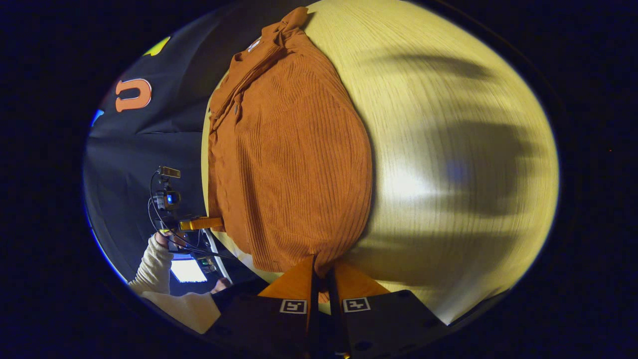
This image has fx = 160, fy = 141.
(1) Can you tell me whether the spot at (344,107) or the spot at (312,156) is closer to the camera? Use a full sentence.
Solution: Checking the spot at (344,107) against the spot at (312,156), the one with less depth is the spot at (344,107).
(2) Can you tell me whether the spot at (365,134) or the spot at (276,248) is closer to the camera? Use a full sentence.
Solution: Checking the spot at (365,134) against the spot at (276,248), the one with less depth is the spot at (365,134).
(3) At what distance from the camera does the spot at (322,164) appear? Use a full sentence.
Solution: The camera's distance to the spot at (322,164) comes out to 0.130 metres.
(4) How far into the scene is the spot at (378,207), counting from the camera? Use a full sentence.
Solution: The distance between the lens and the spot at (378,207) is 0.112 metres.
